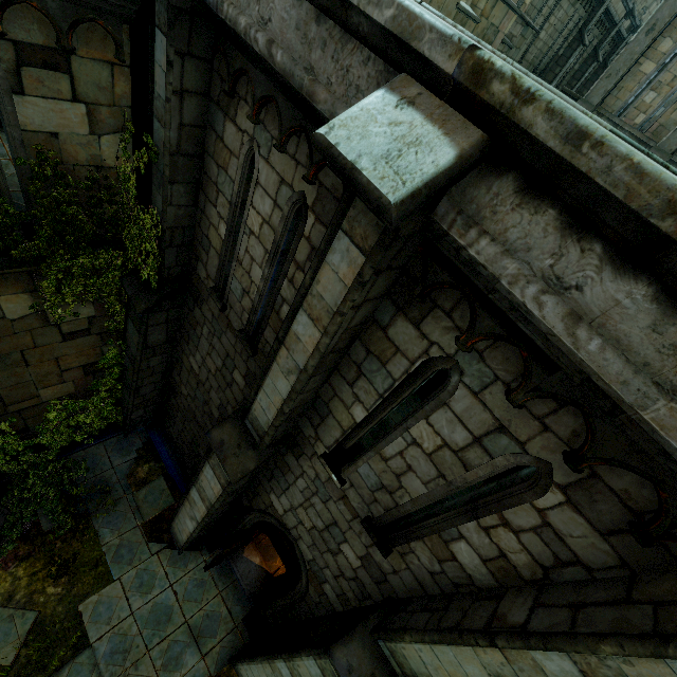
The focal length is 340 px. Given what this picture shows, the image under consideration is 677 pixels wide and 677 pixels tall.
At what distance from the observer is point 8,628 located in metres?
6.51

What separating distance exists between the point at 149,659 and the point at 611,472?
373 inches

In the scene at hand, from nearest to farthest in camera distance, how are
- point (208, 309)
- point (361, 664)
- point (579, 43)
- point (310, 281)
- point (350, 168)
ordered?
1. point (350, 168)
2. point (310, 281)
3. point (361, 664)
4. point (208, 309)
5. point (579, 43)

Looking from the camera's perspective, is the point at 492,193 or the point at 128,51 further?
the point at 128,51

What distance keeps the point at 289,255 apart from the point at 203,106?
220 cm

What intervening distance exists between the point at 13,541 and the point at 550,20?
26748 mm

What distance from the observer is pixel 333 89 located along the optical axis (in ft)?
8.48

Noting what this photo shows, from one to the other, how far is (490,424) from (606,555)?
1104 millimetres

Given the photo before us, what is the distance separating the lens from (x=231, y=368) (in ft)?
19.4

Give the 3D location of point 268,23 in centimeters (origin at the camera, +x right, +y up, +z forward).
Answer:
(-59, 266, 286)

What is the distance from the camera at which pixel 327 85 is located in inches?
103

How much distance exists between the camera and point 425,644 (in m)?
3.39

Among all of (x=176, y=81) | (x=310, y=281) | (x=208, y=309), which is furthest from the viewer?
(x=208, y=309)

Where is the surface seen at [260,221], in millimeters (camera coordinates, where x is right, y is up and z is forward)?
(-947, 1424, 4125)

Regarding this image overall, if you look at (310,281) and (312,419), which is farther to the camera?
(312,419)

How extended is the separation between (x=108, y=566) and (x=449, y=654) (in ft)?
26.2

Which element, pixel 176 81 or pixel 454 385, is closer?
pixel 454 385

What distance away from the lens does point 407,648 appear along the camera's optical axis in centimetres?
365

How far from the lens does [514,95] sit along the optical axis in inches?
65.8

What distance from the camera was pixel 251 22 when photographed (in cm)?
297

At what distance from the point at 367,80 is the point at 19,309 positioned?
6604mm

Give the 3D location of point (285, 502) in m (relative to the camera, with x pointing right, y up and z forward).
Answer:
(-0.91, -2.80, 5.76)

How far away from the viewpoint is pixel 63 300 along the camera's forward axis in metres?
5.93
